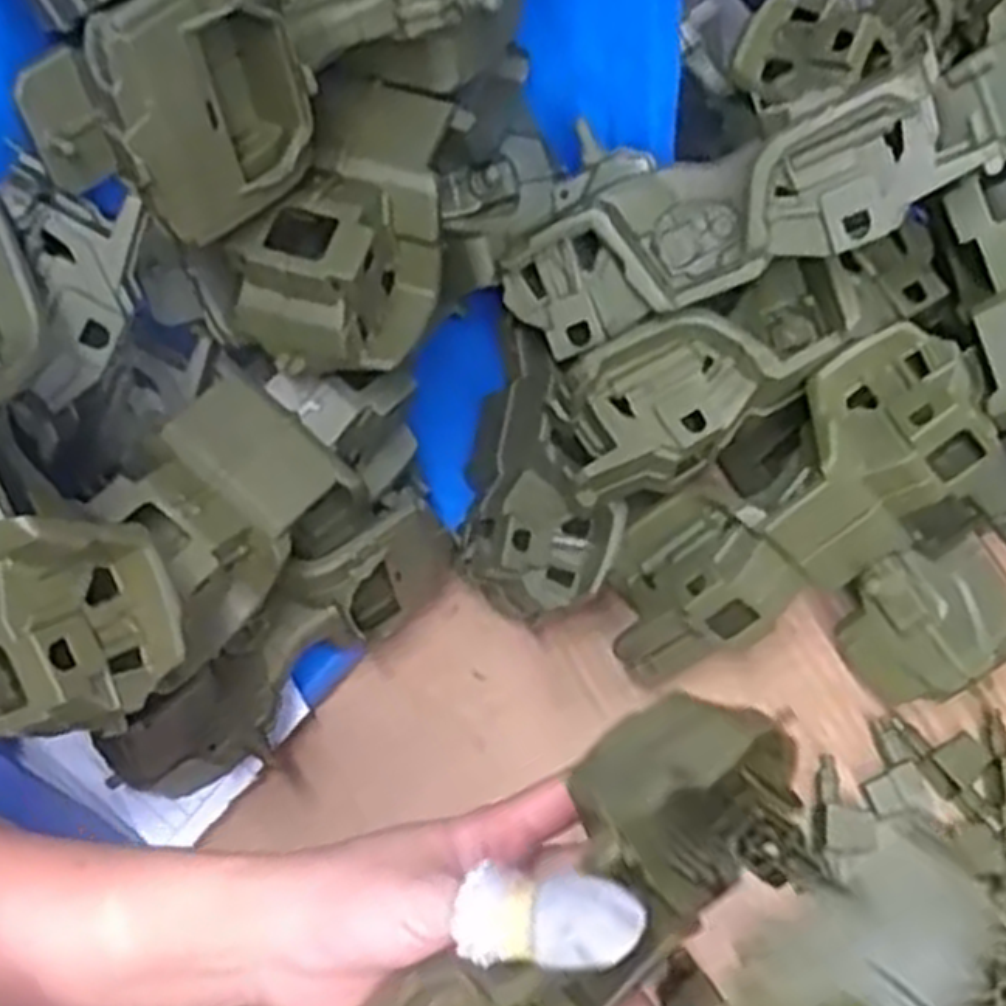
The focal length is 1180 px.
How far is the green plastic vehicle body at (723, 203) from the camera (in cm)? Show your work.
Edge pixels: (504, 304), (940, 125)
Actual span ≈ 18.3 cm
Span in the image = √((940 - 504)² + (304 - 125)²) = 471 px
Depth = focal length × actual span / span in the image = 1180 × 18.3 / 471 = 45.8 cm
